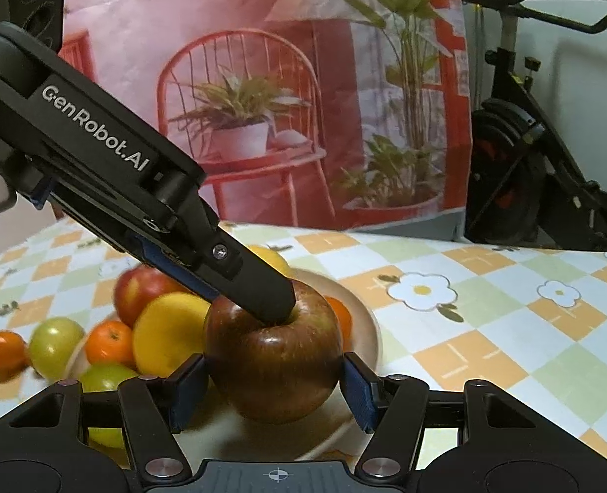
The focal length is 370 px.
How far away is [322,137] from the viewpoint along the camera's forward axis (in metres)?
0.942

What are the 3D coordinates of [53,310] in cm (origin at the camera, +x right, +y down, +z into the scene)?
(-25.1, 6.1, 30.5)

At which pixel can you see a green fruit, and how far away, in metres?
[55,345], 0.197 metres

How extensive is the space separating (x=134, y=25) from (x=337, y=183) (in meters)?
0.673

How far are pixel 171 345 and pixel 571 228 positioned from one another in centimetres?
108.1

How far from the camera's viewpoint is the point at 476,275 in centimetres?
29.1

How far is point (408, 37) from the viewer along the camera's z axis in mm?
887

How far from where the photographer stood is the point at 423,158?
1.046m

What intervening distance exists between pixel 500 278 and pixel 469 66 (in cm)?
96.0

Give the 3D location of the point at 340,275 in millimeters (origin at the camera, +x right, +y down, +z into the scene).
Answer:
(32, 25, 315)

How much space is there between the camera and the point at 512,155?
3.215 ft

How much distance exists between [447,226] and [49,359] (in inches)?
46.92

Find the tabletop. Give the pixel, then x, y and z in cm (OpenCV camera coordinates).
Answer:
(513, 323), at (15.1, 5.2, 22.8)

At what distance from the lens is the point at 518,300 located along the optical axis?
251 millimetres

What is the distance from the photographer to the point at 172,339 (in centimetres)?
17.5

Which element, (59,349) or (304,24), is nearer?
(59,349)

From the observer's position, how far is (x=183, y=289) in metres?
0.228

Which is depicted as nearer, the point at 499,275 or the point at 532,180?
the point at 499,275

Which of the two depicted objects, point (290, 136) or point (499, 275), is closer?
point (499, 275)
